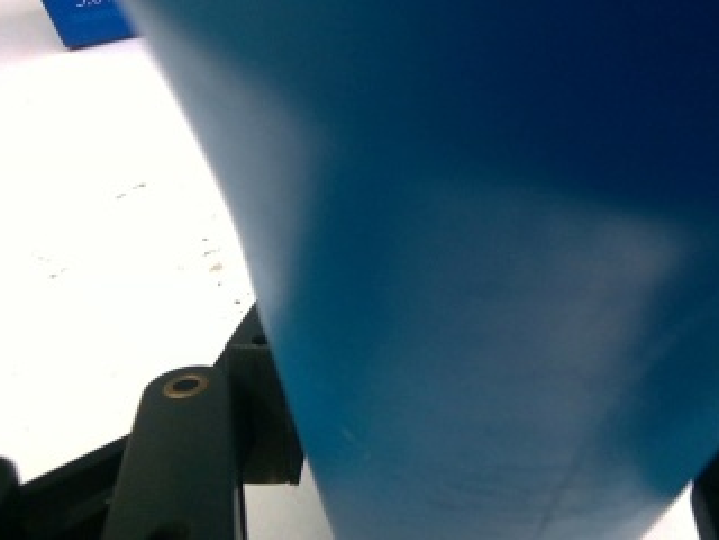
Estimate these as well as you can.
What depth would a depth sensor at the camera report for point (55, 383)?
(A) 12 inches (B) 2 inches (C) 7 inches (D) 4 inches
(C) 7 inches
Point (108, 282) vs point (93, 163), which is nearer the lens?
(A) point (93, 163) (B) point (108, 282)
(B) point (108, 282)
How far would I have to move to get from point (266, 455) to point (93, 163) in a straight line?
(A) 14 inches (B) 10 inches
(B) 10 inches
Which is nearer in depth, point (196, 352) or point (210, 196)?
(A) point (210, 196) (B) point (196, 352)
(B) point (196, 352)
Which is closer: point (266, 455), point (84, 271)?
(A) point (266, 455) (B) point (84, 271)
(A) point (266, 455)
